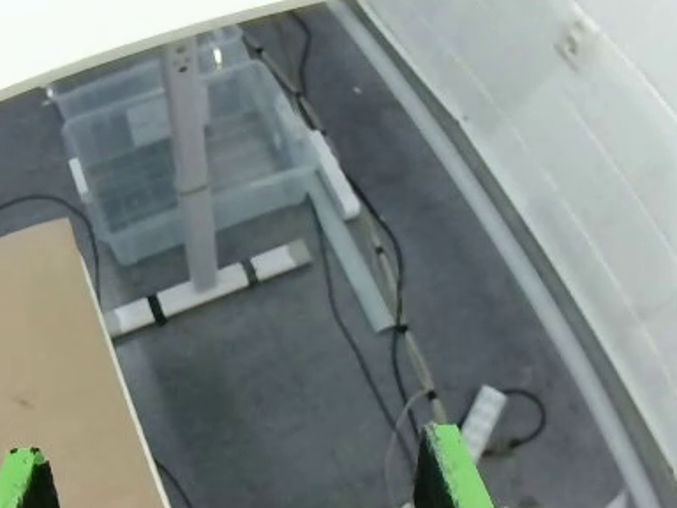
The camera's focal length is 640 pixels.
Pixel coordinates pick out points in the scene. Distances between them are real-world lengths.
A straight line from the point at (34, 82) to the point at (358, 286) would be 98.7 cm long.
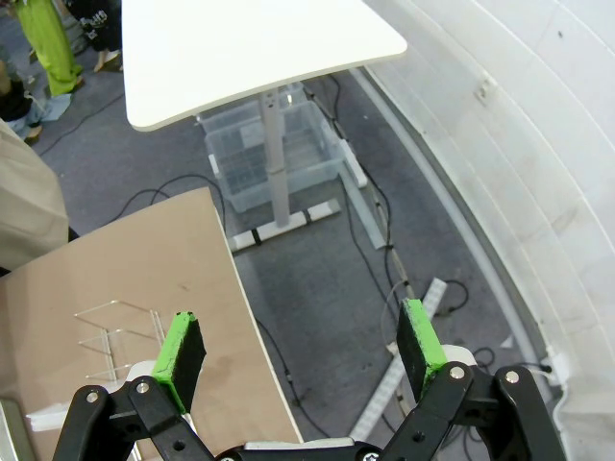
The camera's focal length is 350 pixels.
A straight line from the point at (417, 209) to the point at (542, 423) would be 147.1 cm long.
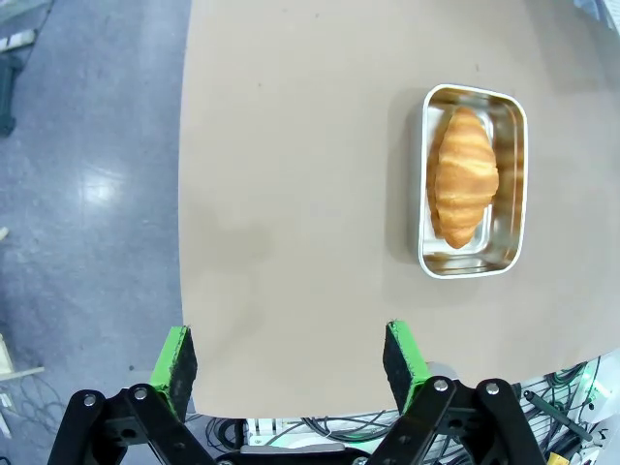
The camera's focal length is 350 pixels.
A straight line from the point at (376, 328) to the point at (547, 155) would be 31.6 cm long.
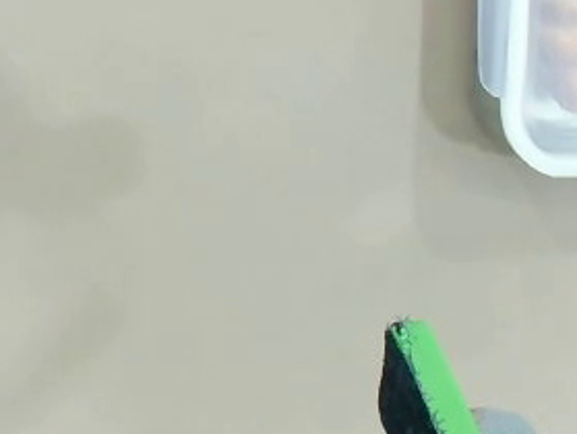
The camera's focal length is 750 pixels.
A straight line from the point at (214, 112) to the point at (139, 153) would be 4.0 cm long.
